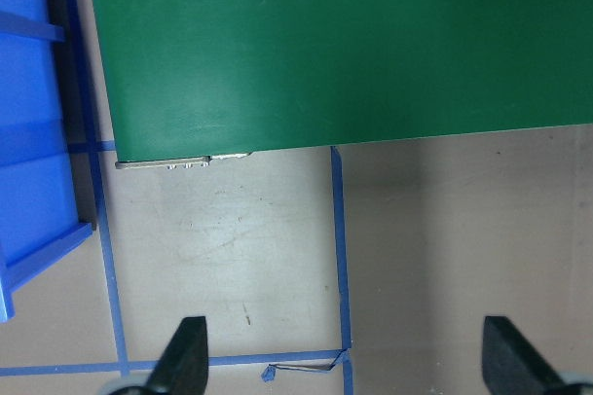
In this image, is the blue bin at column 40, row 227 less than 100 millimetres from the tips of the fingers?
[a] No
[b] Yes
[a] No
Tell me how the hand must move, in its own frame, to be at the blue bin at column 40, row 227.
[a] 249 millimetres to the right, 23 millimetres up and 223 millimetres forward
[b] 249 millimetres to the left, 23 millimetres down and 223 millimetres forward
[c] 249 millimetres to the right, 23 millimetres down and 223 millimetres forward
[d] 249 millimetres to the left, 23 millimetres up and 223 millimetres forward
[b] 249 millimetres to the left, 23 millimetres down and 223 millimetres forward
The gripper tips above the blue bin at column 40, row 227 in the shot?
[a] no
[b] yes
[a] no
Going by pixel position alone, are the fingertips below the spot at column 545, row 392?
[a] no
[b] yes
[a] no
